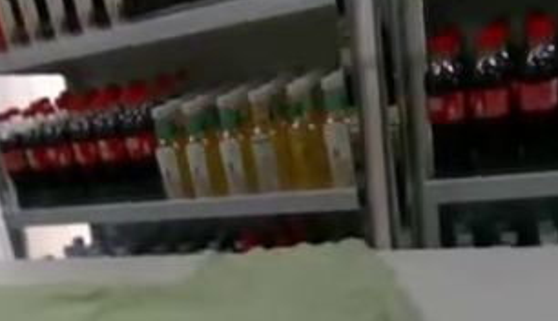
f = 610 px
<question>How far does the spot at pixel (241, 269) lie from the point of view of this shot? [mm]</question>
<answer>about 554 mm</answer>
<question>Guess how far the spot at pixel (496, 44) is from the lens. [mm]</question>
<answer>about 1010 mm</answer>
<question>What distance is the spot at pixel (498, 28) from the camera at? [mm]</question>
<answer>about 1018 mm</answer>
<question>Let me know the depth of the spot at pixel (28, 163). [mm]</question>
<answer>about 1385 mm</answer>
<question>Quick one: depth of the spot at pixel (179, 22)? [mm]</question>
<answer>about 1191 mm</answer>
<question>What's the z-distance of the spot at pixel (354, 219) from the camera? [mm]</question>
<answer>about 1301 mm</answer>
